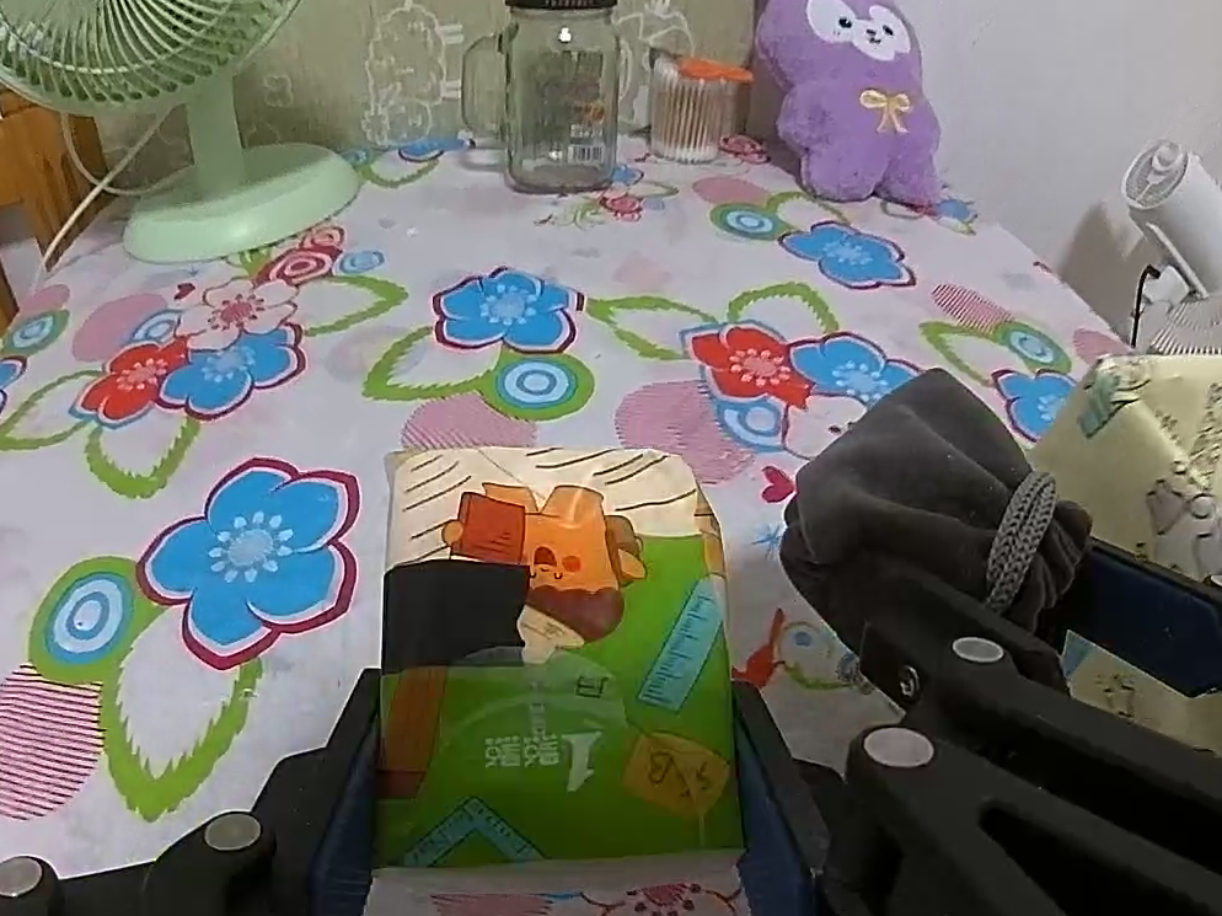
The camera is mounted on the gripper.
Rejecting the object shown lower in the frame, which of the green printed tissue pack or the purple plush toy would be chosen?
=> the purple plush toy
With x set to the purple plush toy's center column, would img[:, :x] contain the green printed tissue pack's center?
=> yes
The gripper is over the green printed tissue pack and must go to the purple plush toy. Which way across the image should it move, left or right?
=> right
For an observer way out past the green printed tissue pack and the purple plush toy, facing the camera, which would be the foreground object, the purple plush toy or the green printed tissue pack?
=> the purple plush toy
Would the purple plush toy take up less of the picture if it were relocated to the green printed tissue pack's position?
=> no
